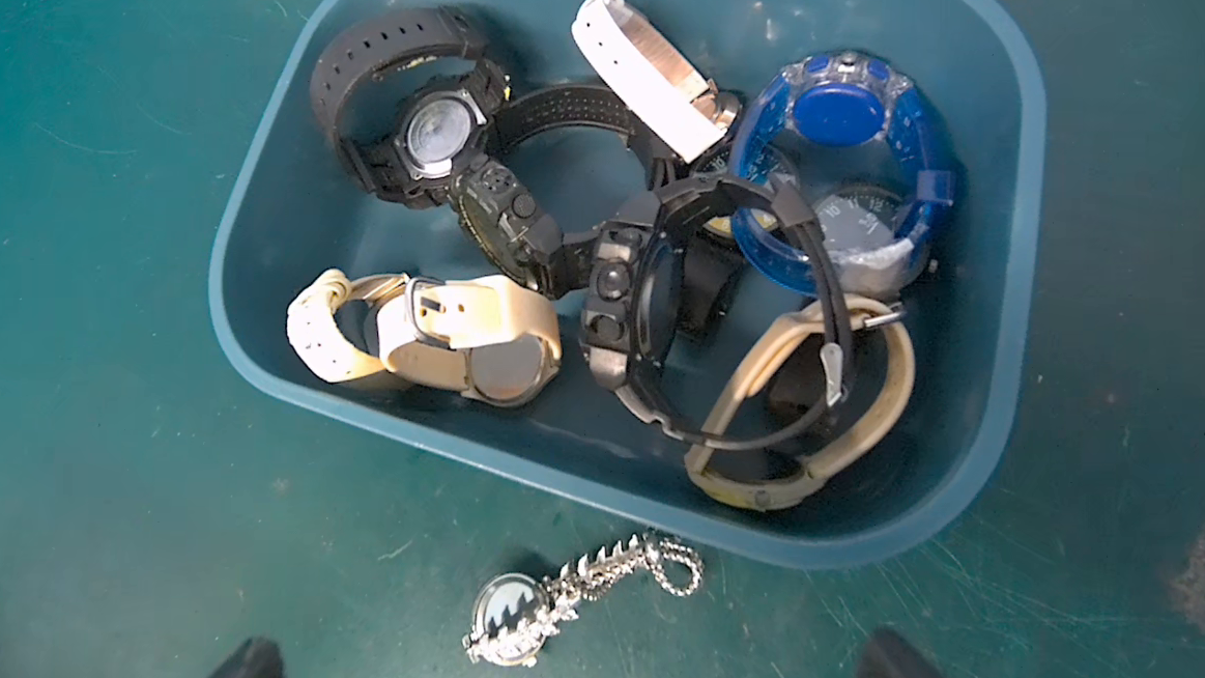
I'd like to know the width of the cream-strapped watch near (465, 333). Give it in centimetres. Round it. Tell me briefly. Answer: The cream-strapped watch near (465, 333) has a width of 4 cm.
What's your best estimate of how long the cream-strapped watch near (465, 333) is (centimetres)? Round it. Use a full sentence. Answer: In the real world, the longest dimension of the cream-strapped watch near (465, 333) is about 9 cm.
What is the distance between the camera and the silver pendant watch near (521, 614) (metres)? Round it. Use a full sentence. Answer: Measured from the camera, the silver pendant watch near (521, 614) is 0.23 m away.
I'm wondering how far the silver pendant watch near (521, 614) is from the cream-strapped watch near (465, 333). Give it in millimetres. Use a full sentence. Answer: Taking depth into account, the cream-strapped watch near (465, 333) and the silver pendant watch near (521, 614) are 90 mm apart.
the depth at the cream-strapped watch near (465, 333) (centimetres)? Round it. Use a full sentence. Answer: From the lens, the cream-strapped watch near (465, 333) is about 22 cm away.
